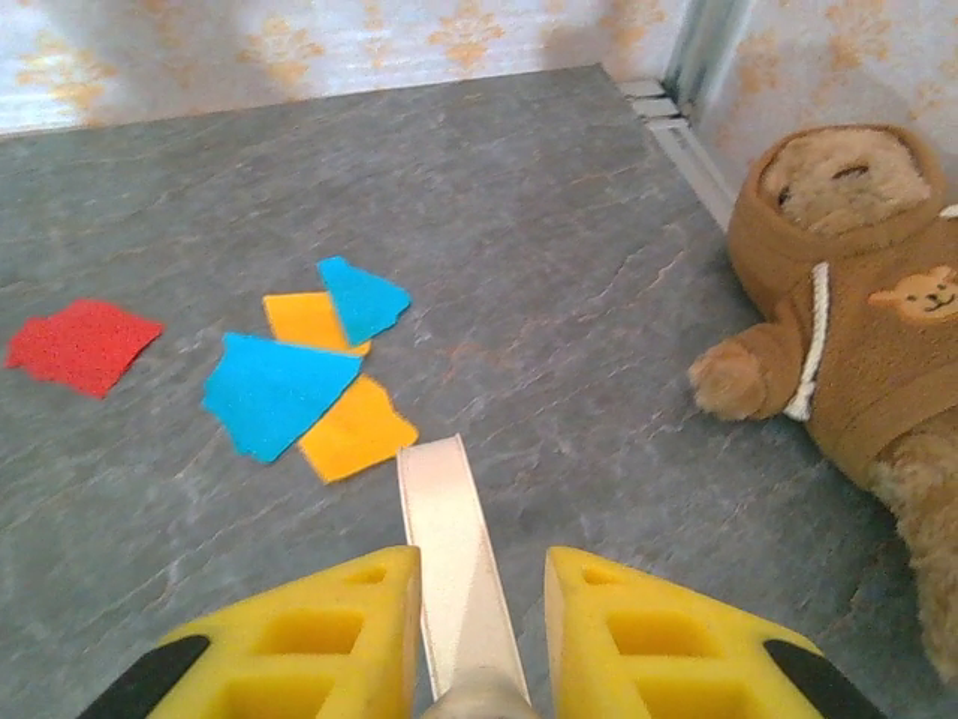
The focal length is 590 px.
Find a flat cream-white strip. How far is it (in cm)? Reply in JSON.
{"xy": [448, 519], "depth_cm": 16.5}
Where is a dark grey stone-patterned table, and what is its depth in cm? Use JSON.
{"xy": [524, 211], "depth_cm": 40.1}
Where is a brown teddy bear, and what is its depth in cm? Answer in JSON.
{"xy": [868, 300], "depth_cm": 27.8}
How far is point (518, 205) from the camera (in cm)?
40.4
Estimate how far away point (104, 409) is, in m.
0.30
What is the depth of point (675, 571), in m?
0.27
